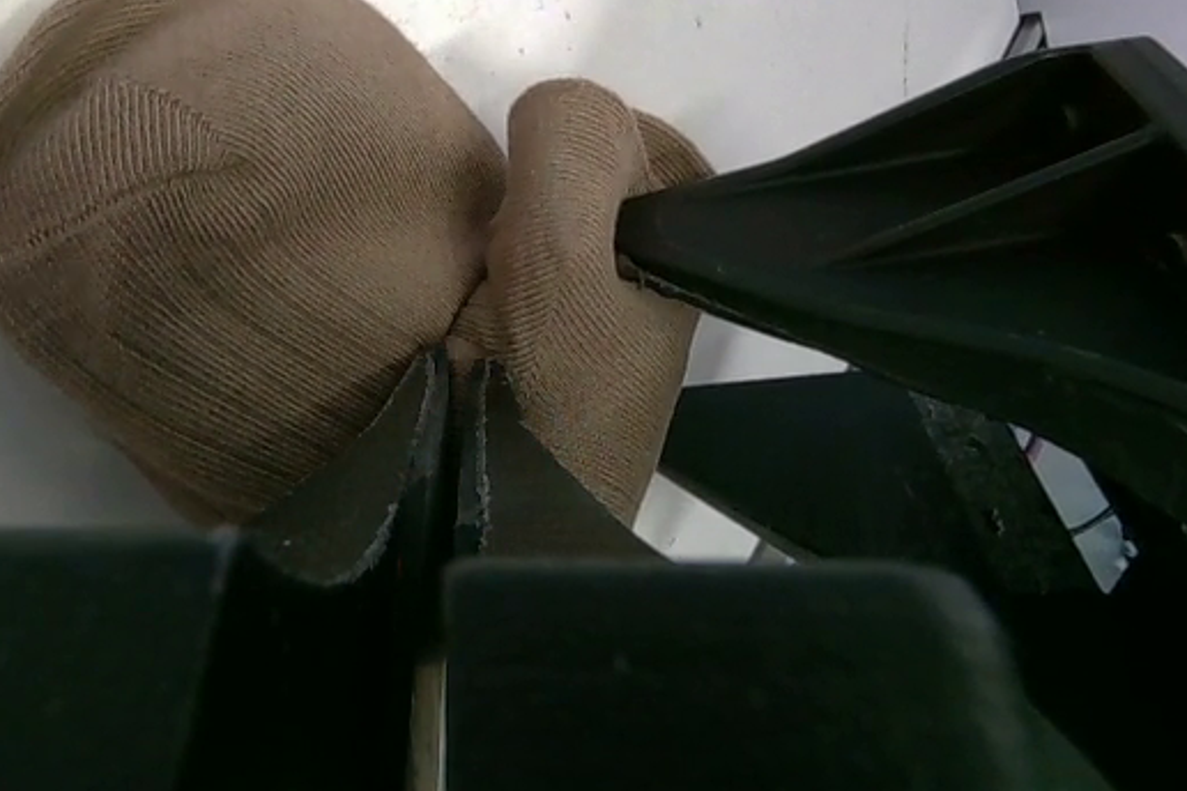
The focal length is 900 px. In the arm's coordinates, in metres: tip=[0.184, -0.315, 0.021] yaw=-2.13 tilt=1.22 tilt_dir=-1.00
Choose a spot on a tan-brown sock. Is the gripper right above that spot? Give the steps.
Tan-brown sock: at (205, 263)
Going straight down, the gripper lands at: (464, 374)
Error right in the image ≈ -0.047 m
Error up in the image ≈ 0.013 m
Image right, in the arm's axes = (cos(yaw), sin(yaw)) = (cos(-2.13), sin(-2.13)) = (-0.531, -0.848)
Image up, in the arm's axes = (-sin(yaw), cos(yaw)) = (0.848, -0.531)
Move = error right × image right + error up × image up = -0.047 × (-0.531, -0.848) + 0.013 × (0.848, -0.531) = (0.036, 0.033) m
Goal = tip + move = (0.184, -0.315) + (0.036, 0.033) = (0.220, -0.282) m
Length of the move = √(0.036² + 0.033²) = 0.049 m
Lined up (within 0.02 m)? 0.049 ≥ 0.02, so no
